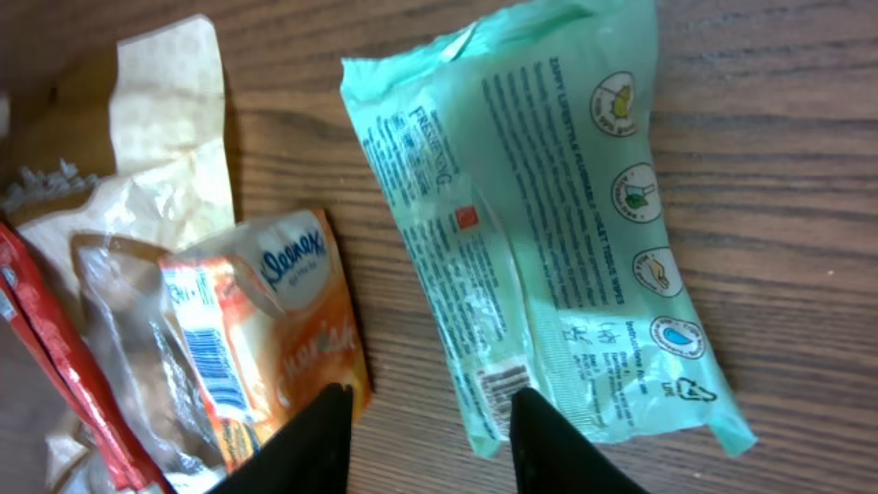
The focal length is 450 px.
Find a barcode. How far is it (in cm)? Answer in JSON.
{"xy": [209, 350], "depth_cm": 11.6}
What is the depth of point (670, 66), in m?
0.111
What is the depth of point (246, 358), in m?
0.115
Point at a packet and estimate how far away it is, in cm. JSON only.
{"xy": [257, 287], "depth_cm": 11.5}
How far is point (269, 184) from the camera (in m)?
0.159
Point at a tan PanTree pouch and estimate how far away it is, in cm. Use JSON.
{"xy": [114, 173], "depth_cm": 15.3}
